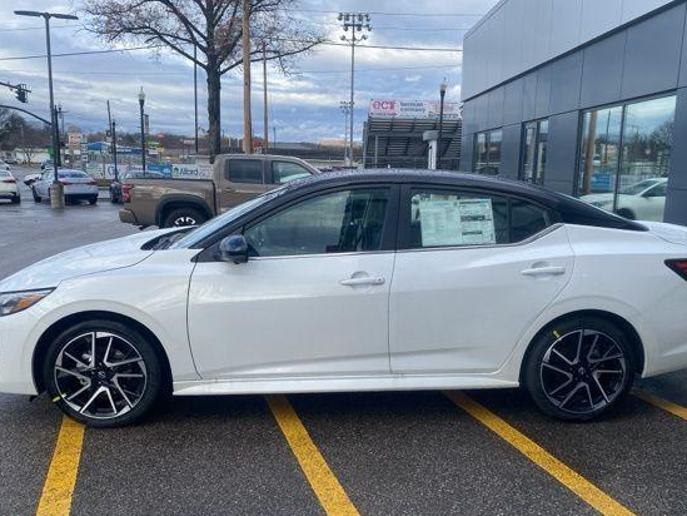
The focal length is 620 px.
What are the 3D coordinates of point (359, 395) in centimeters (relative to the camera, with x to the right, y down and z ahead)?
(12, 101, 450)

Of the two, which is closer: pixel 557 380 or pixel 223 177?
pixel 557 380

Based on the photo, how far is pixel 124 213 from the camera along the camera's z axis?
12.1 m

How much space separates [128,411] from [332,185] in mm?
1908

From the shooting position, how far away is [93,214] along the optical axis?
21.9m

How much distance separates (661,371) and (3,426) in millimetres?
4280

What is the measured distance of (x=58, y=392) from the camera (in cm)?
382

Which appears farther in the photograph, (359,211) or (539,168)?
(539,168)

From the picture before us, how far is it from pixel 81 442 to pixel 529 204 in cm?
318

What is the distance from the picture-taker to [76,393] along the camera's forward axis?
383 cm

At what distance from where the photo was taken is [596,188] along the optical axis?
1124cm

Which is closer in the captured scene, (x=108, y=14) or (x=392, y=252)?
(x=392, y=252)

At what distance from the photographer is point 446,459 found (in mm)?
3568

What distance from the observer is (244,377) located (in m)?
3.83

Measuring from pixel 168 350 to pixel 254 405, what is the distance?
83cm

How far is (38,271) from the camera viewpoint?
4011 millimetres

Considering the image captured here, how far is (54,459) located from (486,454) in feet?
8.21

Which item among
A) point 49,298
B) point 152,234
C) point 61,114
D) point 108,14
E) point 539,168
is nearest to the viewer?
point 49,298

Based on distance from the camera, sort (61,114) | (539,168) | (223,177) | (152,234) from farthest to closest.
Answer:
(61,114) → (539,168) → (223,177) → (152,234)

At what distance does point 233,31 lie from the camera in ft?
81.5

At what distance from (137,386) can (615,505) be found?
9.23 feet

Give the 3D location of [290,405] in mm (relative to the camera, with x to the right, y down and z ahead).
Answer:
(-367, 1029, 4299)

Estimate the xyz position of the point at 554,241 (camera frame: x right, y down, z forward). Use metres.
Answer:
(1.36, -0.11, 3.95)
